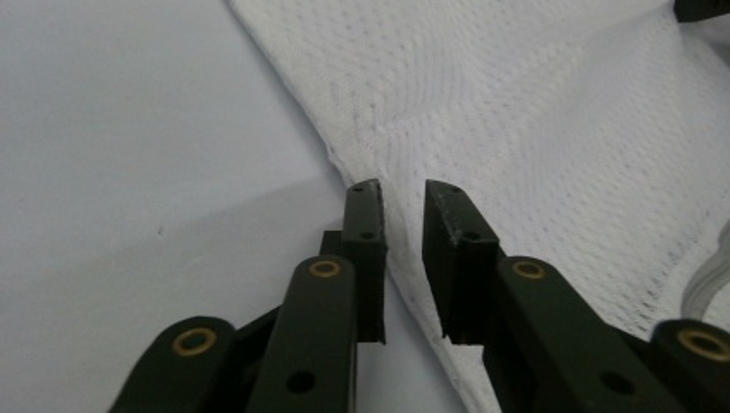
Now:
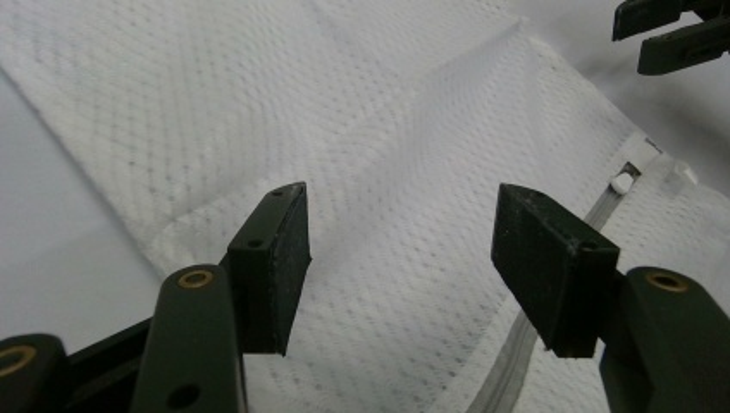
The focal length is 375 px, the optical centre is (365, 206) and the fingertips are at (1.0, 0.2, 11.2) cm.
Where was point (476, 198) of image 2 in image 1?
[628, 172]
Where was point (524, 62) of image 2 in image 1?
[672, 43]
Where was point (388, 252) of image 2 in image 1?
[548, 216]
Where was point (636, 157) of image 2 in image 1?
out of view
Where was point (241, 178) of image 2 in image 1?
[418, 105]
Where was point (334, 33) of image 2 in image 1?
out of view
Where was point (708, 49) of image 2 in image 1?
out of view
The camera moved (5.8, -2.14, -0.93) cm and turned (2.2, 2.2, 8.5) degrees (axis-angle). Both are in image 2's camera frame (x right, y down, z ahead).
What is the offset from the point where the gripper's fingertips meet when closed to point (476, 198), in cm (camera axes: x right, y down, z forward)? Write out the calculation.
In image 1: (628, 172)
Lens distortion: small
With the camera's turn undone = (628, 172) rotated by (-2.2, -2.2, -8.5) degrees = (599, 151)
Shift in x = 599 − 476 = 123 px
Pixels from centre = 599 − 365 = 234 px
Depth = (focal length × move right − pixels from centre × move ahead) / shift = (375 × 5.8 − 234 × (-0.93)) / 123 = (2175 − (-217.62)) / 123 = 2392.62 / 123 = 19.5 cm
Right of the camera = (x − centre x) × depth / focal length = (476 − 365) × 19.5 / 375 = 5.8 cm
Down from the camera = (y − centre y) × depth / focal length = (198 − 206) × 19.5 / 375 = -0.4 cm
Offset = (right, down, depth) − fingertips = (5.8, -0.4, 19.5) − (1.0, 0.2, 11.2) = (4.8, -0.6, 8.3) cm
Between the fingers? no
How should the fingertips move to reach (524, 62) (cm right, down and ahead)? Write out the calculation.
In image 1: (672, 43)
Lens distortion: small
With the camera's turn undone = (672, 43) rotated by (-2.2, -2.2, -8.5) degrees = (619, 24)
Shift in x = 619 − 524 = 95 px
Pixels from centre = 619 − 365 = 254 px
Depth = (focal length × move right − pixels from centre × move ahead) / shift = (375 × 5.8 − 254 × (-0.93)) / 95 = (2175 − (-236.22)) / 95 = 2411.22 / 95 = 25.4 cm
Right of the camera = (x − centre x) × depth / focal length = (524 − 365) × 25.4 / 375 = 10.8 cm
Down from the camera = (y − centre y) × depth / focal length = (62 − 206) × 25.4 / 375 = -9.8 cm
Offset = (right, down, depth) − fingertips = (10.8, -9.8, 25.4) − (1.0, 0.2, 11.2) = (9.8, -10.0, 14.2) cm
Between the fingers? no
